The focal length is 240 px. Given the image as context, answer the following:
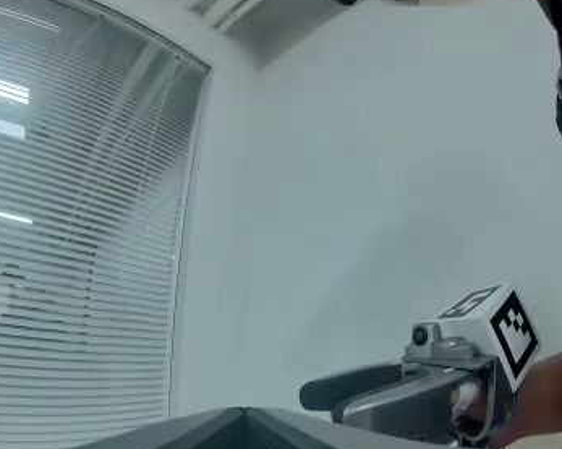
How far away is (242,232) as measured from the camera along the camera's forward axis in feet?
3.342

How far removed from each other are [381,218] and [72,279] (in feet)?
2.954

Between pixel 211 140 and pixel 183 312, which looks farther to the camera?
pixel 211 140

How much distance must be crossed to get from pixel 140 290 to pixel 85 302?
16.6 cm

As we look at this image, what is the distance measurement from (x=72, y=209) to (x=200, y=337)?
55.8cm

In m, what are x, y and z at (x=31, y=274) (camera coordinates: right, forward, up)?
(-0.609, 0.418, -0.085)

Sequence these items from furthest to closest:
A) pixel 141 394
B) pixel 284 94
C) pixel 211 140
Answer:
pixel 284 94 → pixel 211 140 → pixel 141 394

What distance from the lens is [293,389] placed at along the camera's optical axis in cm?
67.9

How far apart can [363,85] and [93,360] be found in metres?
1.351

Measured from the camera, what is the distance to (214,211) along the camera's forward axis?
3.078ft

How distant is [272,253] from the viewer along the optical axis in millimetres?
936

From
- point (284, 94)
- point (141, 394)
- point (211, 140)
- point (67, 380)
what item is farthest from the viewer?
point (284, 94)

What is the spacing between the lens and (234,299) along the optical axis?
34.80 inches

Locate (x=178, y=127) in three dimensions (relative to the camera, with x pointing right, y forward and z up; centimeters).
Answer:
(-38.8, 92.4, 39.8)

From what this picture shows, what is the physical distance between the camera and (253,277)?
3.091 ft

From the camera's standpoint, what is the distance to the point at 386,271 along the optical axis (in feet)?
2.235

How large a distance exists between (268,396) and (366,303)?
0.475 meters

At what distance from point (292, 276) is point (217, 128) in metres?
0.731

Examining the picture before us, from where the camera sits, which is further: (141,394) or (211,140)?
(211,140)

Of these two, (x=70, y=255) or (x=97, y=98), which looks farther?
(x=97, y=98)

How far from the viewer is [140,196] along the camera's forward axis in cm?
72.3

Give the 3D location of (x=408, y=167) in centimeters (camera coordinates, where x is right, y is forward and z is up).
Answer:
(40.0, 75.7, 19.0)

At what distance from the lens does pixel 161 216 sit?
30.25 inches
